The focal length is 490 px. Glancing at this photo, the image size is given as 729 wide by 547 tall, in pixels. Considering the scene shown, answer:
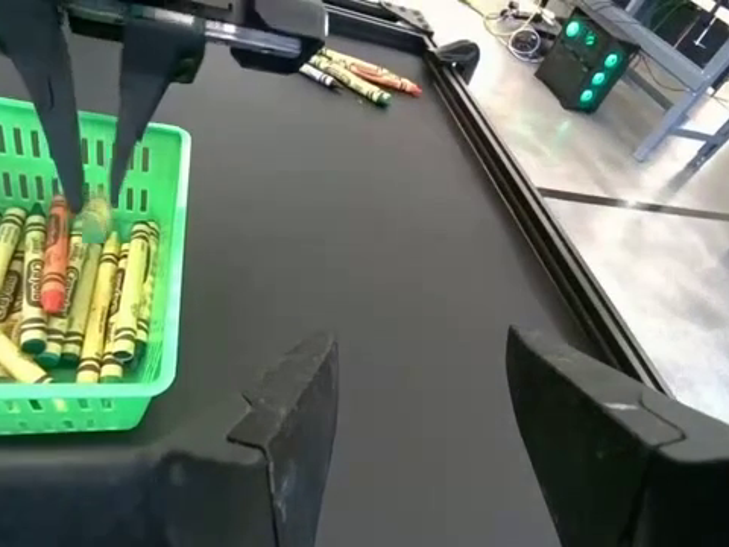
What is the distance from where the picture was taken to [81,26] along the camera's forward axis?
199 mm

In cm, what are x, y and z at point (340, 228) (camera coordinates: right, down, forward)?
(-1.6, -3.0, 33.5)

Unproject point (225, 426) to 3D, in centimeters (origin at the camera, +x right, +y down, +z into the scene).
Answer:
(-2.0, 2.2, 7.1)

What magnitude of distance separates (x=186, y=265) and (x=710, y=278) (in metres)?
2.52

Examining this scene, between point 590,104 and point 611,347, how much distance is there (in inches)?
122.95

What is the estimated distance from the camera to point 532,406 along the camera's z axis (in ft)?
0.29

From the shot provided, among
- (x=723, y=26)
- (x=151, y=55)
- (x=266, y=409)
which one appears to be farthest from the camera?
(x=723, y=26)

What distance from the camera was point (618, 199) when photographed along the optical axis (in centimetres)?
240.8

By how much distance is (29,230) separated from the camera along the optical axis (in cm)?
23.3

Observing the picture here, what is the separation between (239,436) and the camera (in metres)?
0.07

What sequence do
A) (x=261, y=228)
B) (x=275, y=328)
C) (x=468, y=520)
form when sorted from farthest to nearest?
(x=261, y=228) → (x=275, y=328) → (x=468, y=520)

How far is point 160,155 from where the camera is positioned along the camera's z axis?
10.11 inches

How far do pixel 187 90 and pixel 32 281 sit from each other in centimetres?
22.7

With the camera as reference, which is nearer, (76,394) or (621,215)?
(76,394)

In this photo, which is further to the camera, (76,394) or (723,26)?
(723,26)

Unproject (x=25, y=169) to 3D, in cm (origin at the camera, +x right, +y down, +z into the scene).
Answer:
(-16.8, -5.2, 24.6)

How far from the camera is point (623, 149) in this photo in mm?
2855

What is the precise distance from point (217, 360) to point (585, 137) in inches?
118.22

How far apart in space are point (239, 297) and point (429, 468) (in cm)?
13.2

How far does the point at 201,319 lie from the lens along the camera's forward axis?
25.3 cm

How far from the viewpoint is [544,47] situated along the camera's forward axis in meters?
3.32

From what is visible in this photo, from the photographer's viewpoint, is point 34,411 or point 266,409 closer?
point 266,409

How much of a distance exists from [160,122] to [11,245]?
0.16 m
